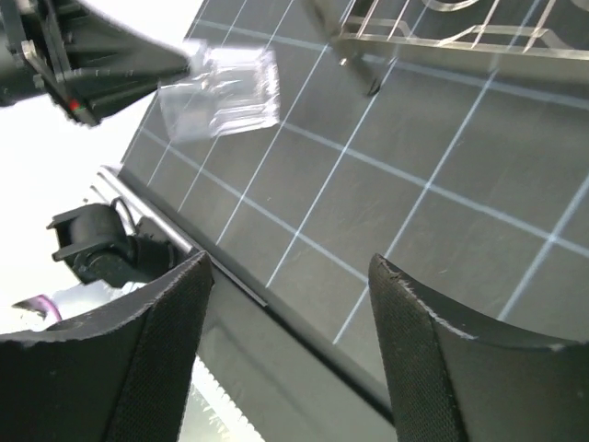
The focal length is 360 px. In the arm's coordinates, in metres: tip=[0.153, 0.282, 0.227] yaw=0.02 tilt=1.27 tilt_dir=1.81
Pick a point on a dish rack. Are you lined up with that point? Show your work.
Dish rack: at (557, 52)
Going straight down, the gripper lands at: (429, 305)
Offset right in the picture ≈ 0.121 m
Offset up in the picture ≈ 0.156 m
Picture right, in the arm's axes = (cos(yaw), sin(yaw)) = (cos(0.02), sin(0.02)) = (1.000, 0.020)
Picture up, in the arm's axes = (-sin(yaw), cos(yaw)) = (-0.020, 1.000)
Move = offset right · picture right + offset up · picture up = 0.121 · (1.000, 0.020) + 0.156 · (-0.020, 1.000) = (0.118, 0.158) m
Goal = tip + move = (0.153, 0.282) + (0.118, 0.158) = (0.271, 0.440) m
Length of the move = √(0.118² + 0.158²) = 0.197 m
Lined up (within 0.02 m)? 0.197 ≥ 0.02, so no
